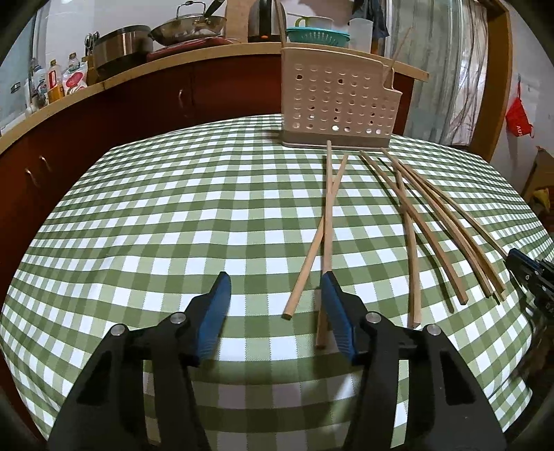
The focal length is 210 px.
Operator: distance camera pixel (361, 246)
Measure in centimetres. Roughly is fine.
Robot: approx. 16cm
Operator: What's the distance to pixel (122, 247) from the camera position? Measure in centimetres. Roughly is fine.
Robot: approx. 15cm
Operator: Am I right that pixel (210, 396) is closer to the camera than pixel (198, 134), or not? True or false?
Robot: true
Operator: Measured from the camera, is pixel (286, 339) farther than pixel (300, 396)? True or false?
Robot: true
Operator: Tell me the distance between pixel (361, 246) and pixel (122, 247). Measure in centimetres. Roughly is fine.
Robot: approx. 20cm
Operator: Check whether the distance from the camera to pixel (111, 226) exceeds 40cm. True or false?
Robot: false
